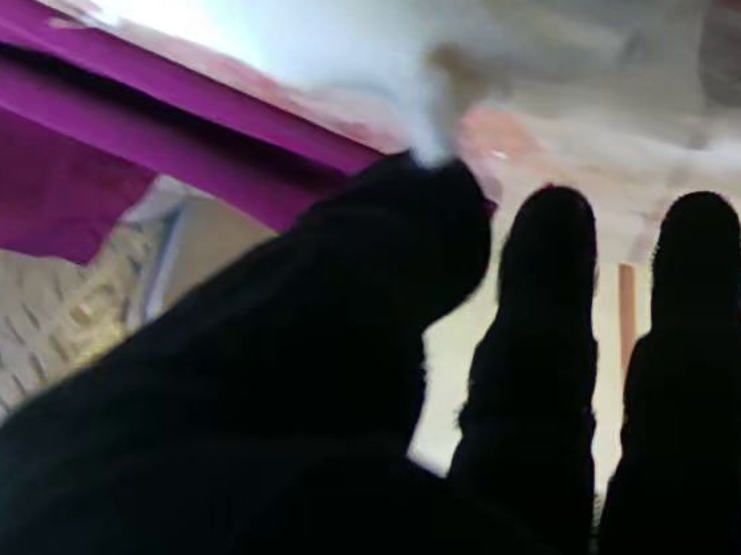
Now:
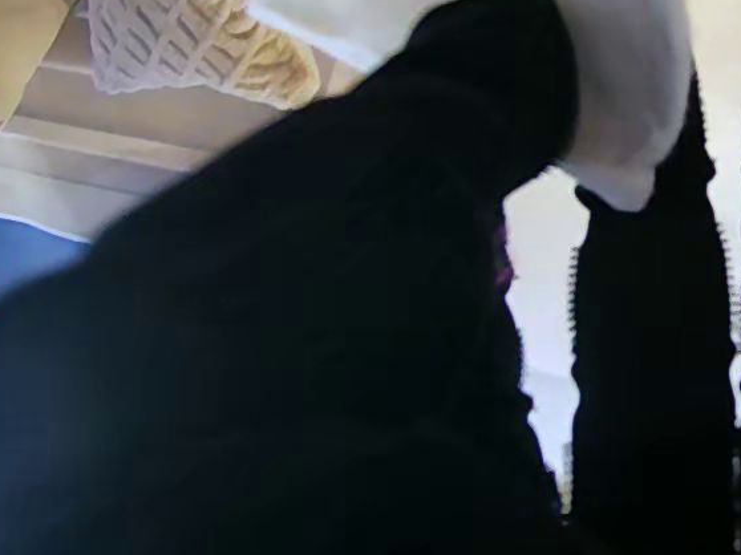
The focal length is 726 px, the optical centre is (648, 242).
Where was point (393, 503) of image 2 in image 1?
on the gripper
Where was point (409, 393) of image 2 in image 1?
on the gripper
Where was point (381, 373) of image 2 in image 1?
on the gripper
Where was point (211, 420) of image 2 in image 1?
on the gripper
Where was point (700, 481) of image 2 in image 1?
moved
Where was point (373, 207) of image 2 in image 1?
on the gripper
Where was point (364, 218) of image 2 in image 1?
on the gripper
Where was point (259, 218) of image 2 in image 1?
on the gripper
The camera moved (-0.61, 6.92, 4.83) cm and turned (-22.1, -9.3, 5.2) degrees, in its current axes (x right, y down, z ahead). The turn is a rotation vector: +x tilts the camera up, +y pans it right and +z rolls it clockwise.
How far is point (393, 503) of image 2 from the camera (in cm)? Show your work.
In image 1: it moves with the camera, so can't triangulate
Depth by eye ≈ 5.6 cm
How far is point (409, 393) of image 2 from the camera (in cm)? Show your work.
In image 1: it moves with the camera, so can't triangulate
Depth by eye ≈ 6.5 cm
